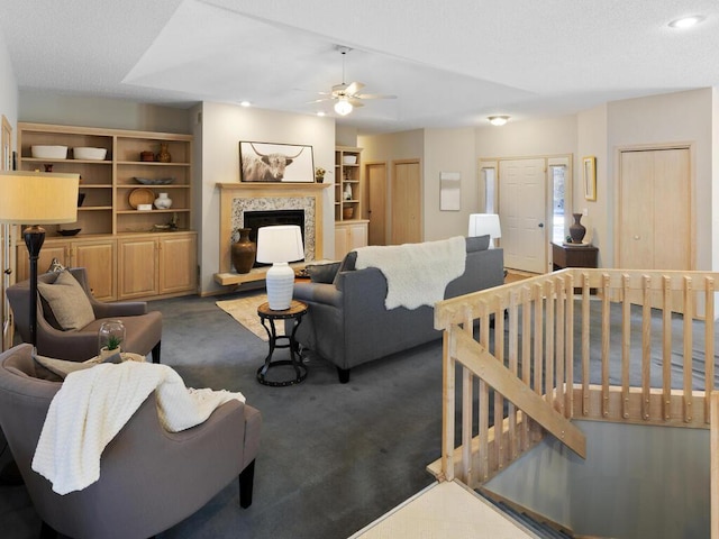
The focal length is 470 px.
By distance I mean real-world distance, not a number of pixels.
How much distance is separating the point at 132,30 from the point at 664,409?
184 inches

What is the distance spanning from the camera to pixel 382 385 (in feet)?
11.5

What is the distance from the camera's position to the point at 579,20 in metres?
3.34

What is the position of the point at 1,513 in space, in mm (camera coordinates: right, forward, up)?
(-1585, 2068, -1082)

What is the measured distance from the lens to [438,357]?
4.12 m

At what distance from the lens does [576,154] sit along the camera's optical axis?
23.5 ft

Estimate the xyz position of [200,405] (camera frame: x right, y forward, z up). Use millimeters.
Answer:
(-682, 2002, -585)

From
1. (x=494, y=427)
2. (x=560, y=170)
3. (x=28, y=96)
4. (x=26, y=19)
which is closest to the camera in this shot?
(x=494, y=427)

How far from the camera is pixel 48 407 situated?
1.52 meters

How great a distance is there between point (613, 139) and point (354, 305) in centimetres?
458

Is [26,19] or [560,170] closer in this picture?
[26,19]

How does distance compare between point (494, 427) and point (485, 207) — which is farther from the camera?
point (485, 207)

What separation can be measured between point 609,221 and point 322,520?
5.67 metres

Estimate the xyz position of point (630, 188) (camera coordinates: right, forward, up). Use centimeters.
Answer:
(343, 591, 103)

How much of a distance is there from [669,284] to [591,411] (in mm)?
973

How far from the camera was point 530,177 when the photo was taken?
782 centimetres

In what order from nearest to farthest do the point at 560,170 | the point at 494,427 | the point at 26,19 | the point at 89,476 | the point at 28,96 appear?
the point at 89,476
the point at 494,427
the point at 26,19
the point at 28,96
the point at 560,170

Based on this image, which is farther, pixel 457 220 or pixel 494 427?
pixel 457 220

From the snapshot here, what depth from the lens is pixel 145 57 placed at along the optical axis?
4.71 meters

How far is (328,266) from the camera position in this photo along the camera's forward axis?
396cm

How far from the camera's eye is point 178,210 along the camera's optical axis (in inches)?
258

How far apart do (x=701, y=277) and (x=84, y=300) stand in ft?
13.8

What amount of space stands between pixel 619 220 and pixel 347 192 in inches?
177
